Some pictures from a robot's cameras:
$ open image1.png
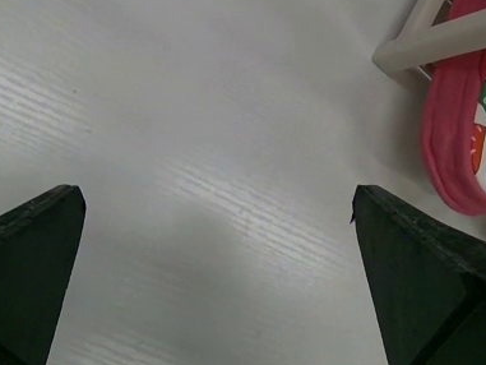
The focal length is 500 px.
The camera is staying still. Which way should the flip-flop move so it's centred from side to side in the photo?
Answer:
Left.
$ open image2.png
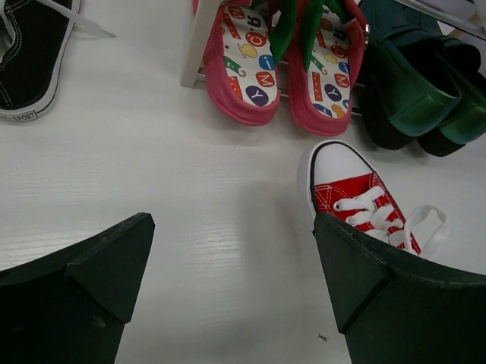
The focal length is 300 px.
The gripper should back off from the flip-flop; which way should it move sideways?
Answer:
Left.
